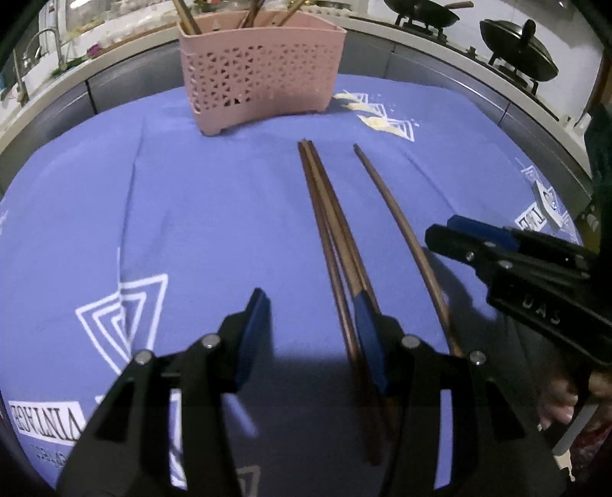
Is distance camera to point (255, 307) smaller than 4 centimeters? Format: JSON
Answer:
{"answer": false}
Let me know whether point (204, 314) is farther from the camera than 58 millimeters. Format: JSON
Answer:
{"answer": true}
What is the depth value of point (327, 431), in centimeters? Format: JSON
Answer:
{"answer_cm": 9.3}
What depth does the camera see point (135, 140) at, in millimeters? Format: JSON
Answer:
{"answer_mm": 189}
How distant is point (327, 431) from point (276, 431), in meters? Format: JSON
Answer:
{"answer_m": 0.026}
